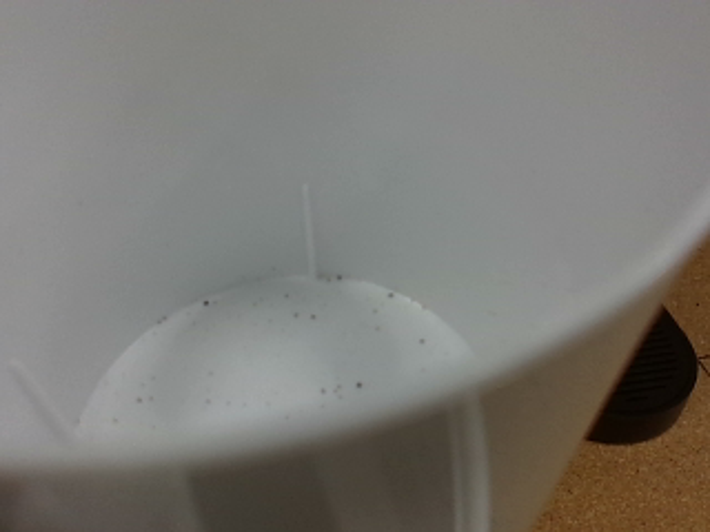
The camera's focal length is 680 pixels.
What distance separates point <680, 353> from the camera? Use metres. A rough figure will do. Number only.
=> 0.46
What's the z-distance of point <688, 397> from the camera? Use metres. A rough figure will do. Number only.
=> 0.44
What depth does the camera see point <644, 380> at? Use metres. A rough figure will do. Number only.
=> 0.45
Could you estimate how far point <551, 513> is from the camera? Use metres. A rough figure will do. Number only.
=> 0.41
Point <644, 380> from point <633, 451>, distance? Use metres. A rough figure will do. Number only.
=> 0.05
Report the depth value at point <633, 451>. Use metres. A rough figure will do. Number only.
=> 0.44
